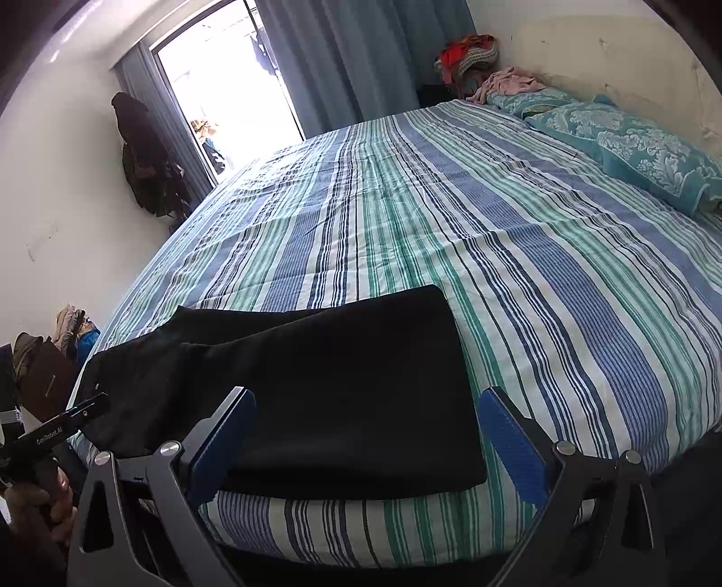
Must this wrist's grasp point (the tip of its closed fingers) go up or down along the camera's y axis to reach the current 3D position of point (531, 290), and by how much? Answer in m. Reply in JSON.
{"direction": "up", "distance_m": 0.057}

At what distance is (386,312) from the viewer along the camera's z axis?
0.800 ft

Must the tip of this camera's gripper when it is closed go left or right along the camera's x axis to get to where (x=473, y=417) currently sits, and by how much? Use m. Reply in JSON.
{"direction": "right", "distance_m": 0.071}

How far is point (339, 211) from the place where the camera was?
0.507m

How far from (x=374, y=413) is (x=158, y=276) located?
75.6cm

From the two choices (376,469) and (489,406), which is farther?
(376,469)

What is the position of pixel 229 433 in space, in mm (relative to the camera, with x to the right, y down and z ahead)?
(-48, 43, 83)

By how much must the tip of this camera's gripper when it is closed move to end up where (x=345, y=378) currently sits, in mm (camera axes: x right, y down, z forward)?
(-17, 18, 88)

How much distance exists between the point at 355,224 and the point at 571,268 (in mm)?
332

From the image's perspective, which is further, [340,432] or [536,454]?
[340,432]

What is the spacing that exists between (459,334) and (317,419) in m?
0.136

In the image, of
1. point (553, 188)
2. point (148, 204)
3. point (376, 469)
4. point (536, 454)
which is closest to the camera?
point (536, 454)

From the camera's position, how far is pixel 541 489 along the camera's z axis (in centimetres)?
5.3

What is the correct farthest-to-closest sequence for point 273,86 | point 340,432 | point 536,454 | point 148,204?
point 273,86, point 148,204, point 340,432, point 536,454

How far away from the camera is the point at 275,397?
0.733 feet

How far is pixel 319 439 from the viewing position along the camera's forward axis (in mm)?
185

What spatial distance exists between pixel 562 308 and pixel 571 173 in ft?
1.339

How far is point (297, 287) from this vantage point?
0.354 m

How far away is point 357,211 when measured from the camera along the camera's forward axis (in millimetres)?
484

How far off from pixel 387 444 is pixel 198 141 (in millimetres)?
3246

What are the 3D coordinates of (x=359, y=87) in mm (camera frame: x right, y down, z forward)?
(-50, -1799, 1712)

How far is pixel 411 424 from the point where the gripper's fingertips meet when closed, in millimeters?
69

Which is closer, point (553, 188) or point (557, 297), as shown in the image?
point (557, 297)

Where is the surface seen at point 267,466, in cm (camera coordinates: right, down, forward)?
(-7.4, 11.7, 17.7)

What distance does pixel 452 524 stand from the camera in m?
0.132

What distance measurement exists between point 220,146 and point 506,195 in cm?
346.6

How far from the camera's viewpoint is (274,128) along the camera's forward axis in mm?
2471
